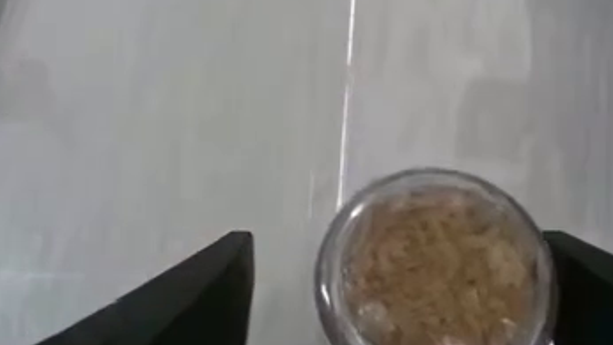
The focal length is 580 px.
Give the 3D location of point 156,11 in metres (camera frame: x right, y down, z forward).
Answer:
(-0.049, -0.054, 0.192)

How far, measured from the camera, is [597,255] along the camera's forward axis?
9.0 centimetres

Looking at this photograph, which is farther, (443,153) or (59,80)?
(59,80)

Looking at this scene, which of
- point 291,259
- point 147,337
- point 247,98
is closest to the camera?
point 147,337

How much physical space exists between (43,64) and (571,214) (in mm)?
167

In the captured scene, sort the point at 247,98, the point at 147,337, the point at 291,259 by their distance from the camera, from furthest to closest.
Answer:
the point at 247,98
the point at 291,259
the point at 147,337

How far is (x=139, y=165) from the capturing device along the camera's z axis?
17.1cm

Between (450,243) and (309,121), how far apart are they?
0.297 feet

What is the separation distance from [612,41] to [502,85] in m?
0.039

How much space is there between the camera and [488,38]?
0.175 m

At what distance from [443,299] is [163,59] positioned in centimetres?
13.2

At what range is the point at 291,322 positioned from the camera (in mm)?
149

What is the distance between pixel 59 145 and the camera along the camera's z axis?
17.6 centimetres

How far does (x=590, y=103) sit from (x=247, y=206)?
0.345 feet

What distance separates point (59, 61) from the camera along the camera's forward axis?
0.188 metres

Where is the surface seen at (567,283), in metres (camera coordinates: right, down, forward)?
(0.043, 0.018, 0.091)

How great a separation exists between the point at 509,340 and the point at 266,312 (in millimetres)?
81

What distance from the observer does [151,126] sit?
6.91 inches

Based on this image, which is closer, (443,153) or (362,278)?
(362,278)

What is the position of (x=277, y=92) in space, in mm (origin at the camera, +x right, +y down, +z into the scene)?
(-9, -24, 176)

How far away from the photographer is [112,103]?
18.0 centimetres

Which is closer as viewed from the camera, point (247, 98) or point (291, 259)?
point (291, 259)

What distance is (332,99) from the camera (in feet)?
0.566
